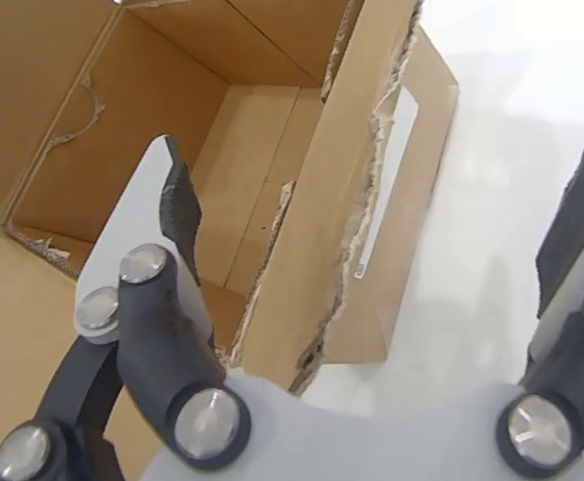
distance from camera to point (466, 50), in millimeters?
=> Approx. 363 millimeters.
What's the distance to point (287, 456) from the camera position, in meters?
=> Approx. 0.065 meters.
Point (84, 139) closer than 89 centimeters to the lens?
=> Yes.
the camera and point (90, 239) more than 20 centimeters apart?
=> Yes.
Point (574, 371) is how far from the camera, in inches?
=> Approx. 2.6 inches.
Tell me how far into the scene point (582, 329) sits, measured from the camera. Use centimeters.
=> Approx. 7.0 centimeters.
